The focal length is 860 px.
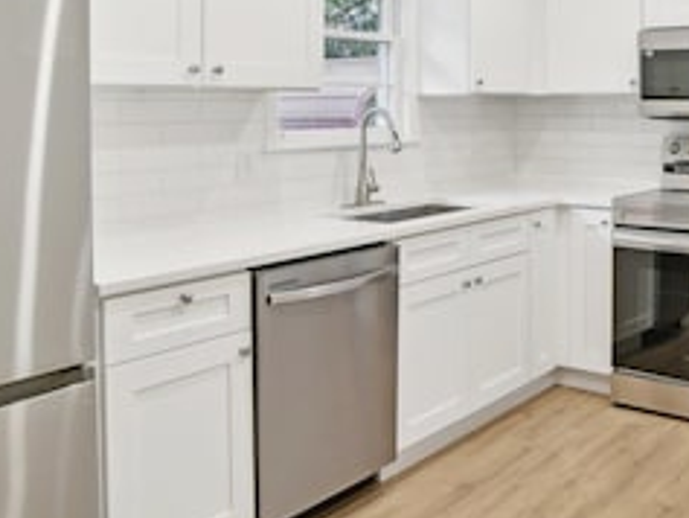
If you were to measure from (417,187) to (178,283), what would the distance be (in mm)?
1977

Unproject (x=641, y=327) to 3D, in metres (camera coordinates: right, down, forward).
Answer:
(1.37, 0.31, 3.88)

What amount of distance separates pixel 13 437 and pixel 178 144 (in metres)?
1.39

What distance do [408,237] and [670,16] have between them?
1848mm

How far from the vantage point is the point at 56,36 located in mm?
2092

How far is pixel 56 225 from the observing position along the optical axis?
2.16 m

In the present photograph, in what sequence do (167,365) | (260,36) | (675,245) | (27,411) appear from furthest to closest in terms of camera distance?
(675,245) → (260,36) → (167,365) → (27,411)

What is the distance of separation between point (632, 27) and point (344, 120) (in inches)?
60.8

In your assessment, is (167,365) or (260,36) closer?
(167,365)

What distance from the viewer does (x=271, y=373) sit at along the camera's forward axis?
112 inches

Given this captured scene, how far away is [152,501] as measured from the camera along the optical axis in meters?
2.59

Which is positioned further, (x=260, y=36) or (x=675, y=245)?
(x=675, y=245)

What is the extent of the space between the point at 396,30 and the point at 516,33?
64 centimetres

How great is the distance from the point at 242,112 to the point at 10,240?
1510mm

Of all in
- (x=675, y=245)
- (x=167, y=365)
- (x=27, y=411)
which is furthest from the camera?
(x=675, y=245)

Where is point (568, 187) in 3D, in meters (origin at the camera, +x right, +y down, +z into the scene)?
(1.27, -0.40, 4.71)

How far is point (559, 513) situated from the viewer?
307 cm

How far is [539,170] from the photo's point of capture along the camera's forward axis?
16.0 ft

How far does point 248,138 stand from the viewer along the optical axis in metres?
3.50

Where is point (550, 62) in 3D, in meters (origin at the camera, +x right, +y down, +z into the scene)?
(1.11, -1.06, 4.43)

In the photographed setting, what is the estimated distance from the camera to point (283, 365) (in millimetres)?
2881

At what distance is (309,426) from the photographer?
9.87 ft

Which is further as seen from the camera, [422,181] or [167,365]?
[422,181]
